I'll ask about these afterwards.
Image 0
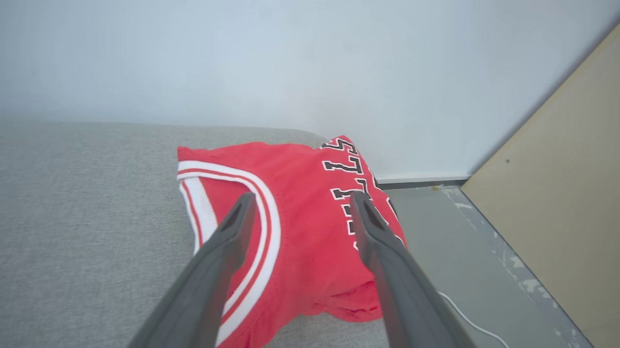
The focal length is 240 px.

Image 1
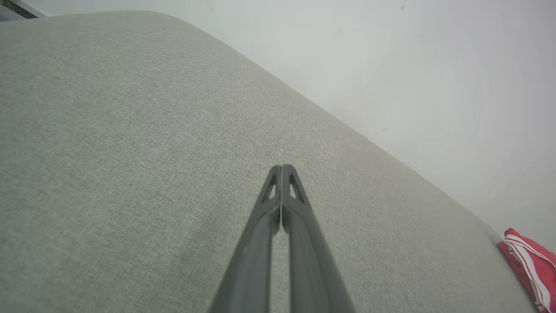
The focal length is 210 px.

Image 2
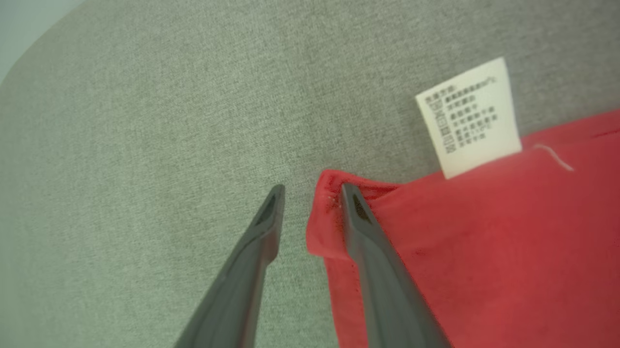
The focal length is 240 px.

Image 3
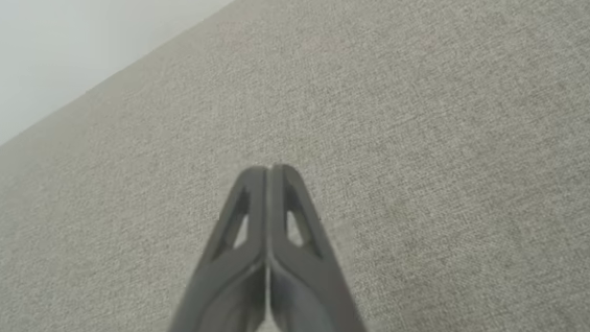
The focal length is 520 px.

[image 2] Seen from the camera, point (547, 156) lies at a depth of 9.1 cm.
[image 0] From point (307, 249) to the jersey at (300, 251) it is 0.6 cm.
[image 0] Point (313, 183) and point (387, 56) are 41.1 cm apart.
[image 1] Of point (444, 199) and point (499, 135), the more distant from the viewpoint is point (499, 135).
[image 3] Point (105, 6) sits 58.9 cm from the camera.
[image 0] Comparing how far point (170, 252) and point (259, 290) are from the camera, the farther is point (170, 252).
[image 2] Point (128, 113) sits 14.0 cm from the camera.
